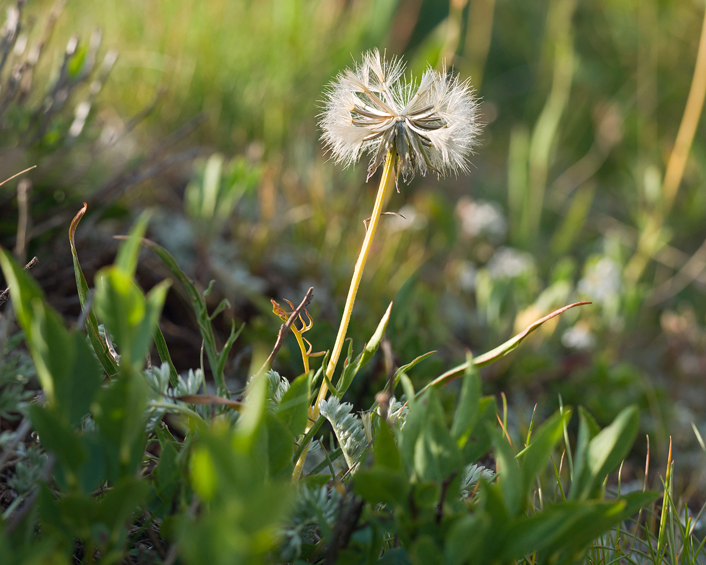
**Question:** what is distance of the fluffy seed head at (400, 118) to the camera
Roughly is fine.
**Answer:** 20cm

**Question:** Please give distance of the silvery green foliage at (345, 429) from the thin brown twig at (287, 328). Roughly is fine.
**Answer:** 3cm

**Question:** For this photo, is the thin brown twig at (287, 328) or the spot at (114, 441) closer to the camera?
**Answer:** the spot at (114, 441)

